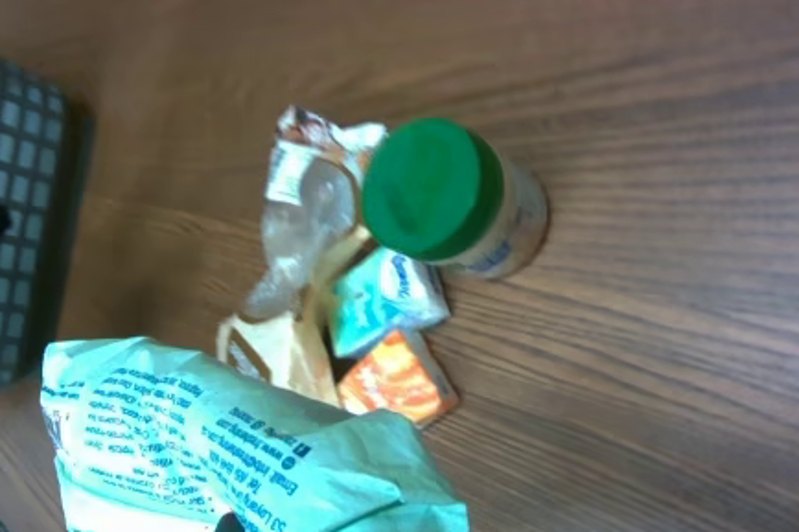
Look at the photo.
A grasp on the jar requires a jaw opening of about 0.06 m.
The maximum extent of the jar is roughly 0.10 m.
Out of the jar and the orange packet, closest to the camera is the jar.
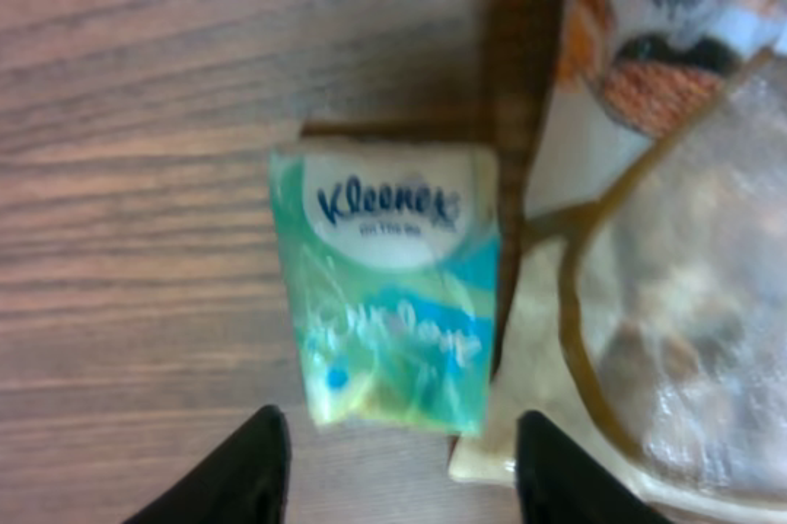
A grasp on the teal tissue pack requires a jaw opening of about 0.05 m.
